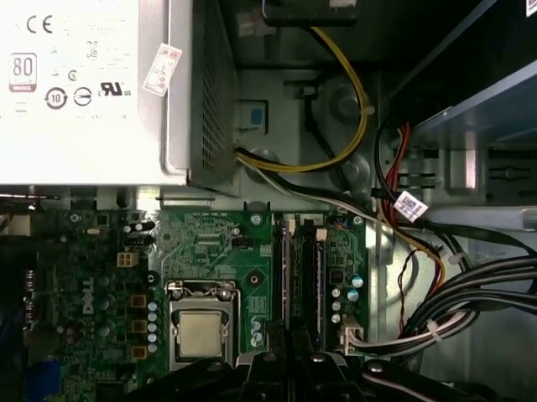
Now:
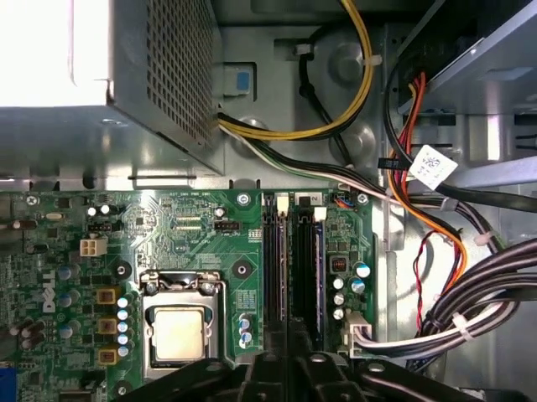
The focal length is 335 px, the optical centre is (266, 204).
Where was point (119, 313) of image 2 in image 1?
[149, 315]
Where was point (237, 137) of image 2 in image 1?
[252, 167]
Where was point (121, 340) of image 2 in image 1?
[150, 338]
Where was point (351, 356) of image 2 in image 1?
[346, 354]
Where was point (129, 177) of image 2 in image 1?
[157, 198]
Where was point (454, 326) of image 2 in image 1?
[428, 330]
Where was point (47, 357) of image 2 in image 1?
[86, 352]
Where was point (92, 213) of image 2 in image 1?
[128, 230]
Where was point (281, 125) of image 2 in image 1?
[289, 154]
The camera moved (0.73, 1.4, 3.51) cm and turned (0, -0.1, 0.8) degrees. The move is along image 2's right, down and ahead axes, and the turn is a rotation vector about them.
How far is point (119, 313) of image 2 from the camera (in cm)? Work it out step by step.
Same point in image 1: (149, 315)
Lens distortion: small
Without the rotation = (149, 315) rotated by (0, 0.1, -0.8) degrees = (151, 317)
Shift in x = 151 - 119 = 32 px
Pixels from centre = 151 - 266 = -115 px
Depth = (focal length × move right - pixels from centre × move ahead) / shift = (335 × 0.73 - (-115) × 3.51) / 32 = (244.55 - (-403.65)) / 32 = 648.2 / 32 = 20.3 cm
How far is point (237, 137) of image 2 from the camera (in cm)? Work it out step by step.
Same point in image 1: (252, 167)
Lens distortion: small
Without the rotation = (252, 167) rotated by (0, 0.1, -0.8) degrees = (252, 167)
Shift in y = 167 - 137 = 30 px
Pixels from centre = 167 - 204 = -37 px
Depth = (focal length × move down - pixels from centre × move ahead) / shift = (335 × 1.4 - (-37) × 3.51) / 30 = (469 - (-129.87)) / 30 = 598.87 / 30 = 20.0 cm
